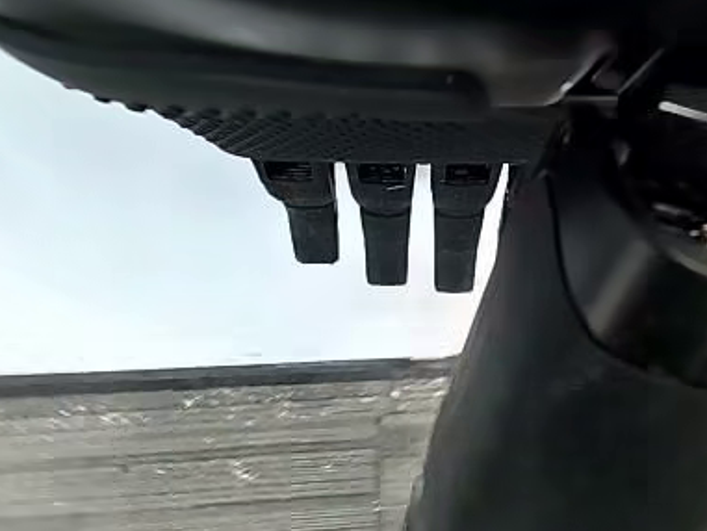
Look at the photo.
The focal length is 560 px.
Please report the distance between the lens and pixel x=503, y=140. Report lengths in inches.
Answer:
2.9 inches
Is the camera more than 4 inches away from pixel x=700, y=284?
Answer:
No
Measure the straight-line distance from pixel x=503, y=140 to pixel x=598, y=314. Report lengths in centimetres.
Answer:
2.9 centimetres
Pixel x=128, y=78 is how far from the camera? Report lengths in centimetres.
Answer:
6.2 centimetres
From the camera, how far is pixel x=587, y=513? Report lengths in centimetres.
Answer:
6.8 centimetres
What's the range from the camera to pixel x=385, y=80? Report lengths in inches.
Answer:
2.2 inches
